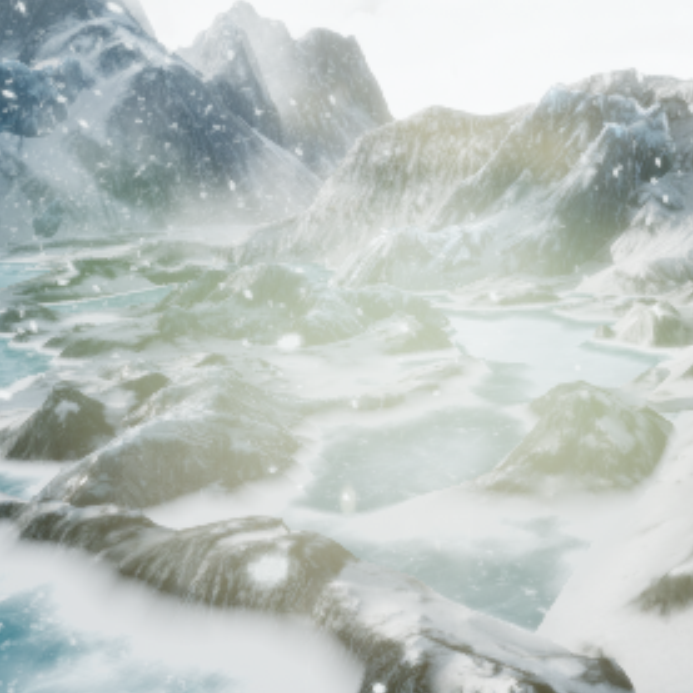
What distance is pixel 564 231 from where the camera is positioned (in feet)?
62.9

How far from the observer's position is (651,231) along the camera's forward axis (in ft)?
60.1

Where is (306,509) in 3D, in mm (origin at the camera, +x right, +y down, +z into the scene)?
(-278, 1260, 7096)

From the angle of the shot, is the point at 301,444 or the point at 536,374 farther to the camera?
the point at 536,374

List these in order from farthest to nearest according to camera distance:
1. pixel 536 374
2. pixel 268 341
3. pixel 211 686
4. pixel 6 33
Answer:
pixel 6 33 > pixel 268 341 > pixel 536 374 > pixel 211 686

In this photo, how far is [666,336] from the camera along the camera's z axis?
36.3ft

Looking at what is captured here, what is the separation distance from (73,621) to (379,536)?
2.07 m

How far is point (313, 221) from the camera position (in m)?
27.8

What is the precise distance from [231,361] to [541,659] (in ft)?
24.9

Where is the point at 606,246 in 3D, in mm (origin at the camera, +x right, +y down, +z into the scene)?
(6374, -2435, 18853)

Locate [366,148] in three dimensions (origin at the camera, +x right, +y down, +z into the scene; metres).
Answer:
(0.76, -7.27, 28.65)

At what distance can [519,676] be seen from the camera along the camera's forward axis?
13.1ft

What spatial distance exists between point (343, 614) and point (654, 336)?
765cm

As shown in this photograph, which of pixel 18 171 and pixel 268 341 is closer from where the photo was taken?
pixel 268 341

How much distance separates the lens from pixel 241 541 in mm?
5662

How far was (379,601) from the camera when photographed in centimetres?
508

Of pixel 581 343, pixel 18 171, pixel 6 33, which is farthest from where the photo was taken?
pixel 6 33

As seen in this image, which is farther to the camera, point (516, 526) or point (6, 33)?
point (6, 33)

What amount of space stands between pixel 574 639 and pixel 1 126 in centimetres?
4844

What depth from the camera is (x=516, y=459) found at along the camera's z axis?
22.8 feet

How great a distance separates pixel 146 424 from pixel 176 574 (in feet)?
7.83

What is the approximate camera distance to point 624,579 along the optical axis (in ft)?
16.7

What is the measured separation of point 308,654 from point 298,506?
2244mm
